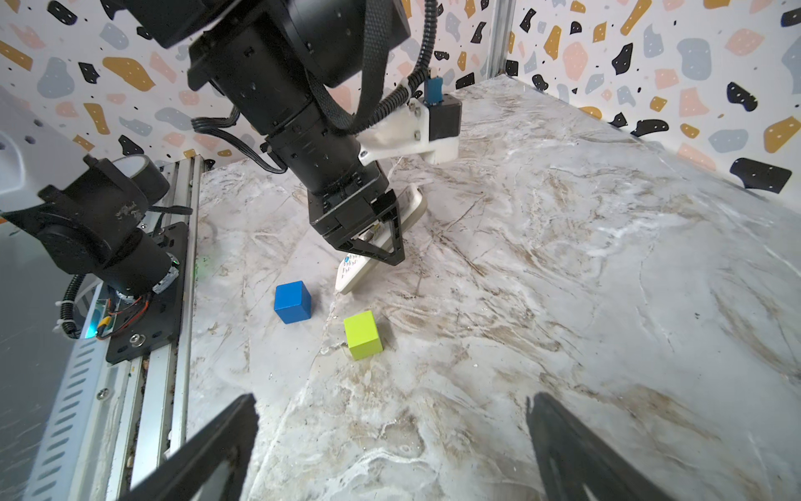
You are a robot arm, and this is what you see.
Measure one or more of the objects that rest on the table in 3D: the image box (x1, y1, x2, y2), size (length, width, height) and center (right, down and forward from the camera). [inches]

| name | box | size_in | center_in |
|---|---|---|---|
| green cube | [344, 311, 383, 360] | [1.2, 1.2, 1.2] | [-1.4, 3.2, 11.1] |
| blue cube | [274, 281, 311, 324] | [1.2, 1.2, 1.2] | [-4.6, 2.2, 12.3] |

